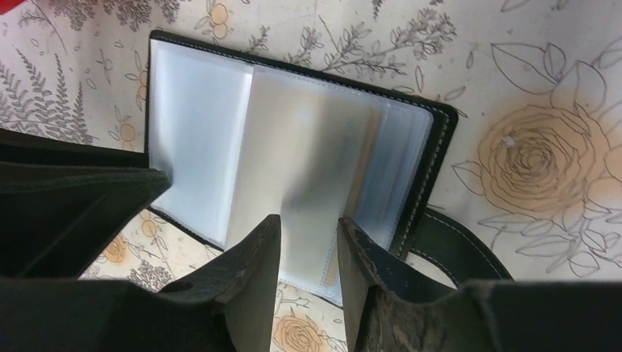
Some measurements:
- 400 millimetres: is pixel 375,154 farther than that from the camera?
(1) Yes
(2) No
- (2)
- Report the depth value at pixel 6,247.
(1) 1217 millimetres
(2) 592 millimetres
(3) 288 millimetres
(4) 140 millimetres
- (4)
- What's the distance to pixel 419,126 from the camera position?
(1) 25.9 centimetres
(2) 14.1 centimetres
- (2)
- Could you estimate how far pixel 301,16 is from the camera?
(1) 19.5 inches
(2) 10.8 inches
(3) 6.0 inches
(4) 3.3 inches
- (3)
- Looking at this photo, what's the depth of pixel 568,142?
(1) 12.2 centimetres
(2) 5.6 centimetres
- (1)
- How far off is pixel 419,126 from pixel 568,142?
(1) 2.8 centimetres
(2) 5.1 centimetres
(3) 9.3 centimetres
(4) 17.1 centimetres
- (2)
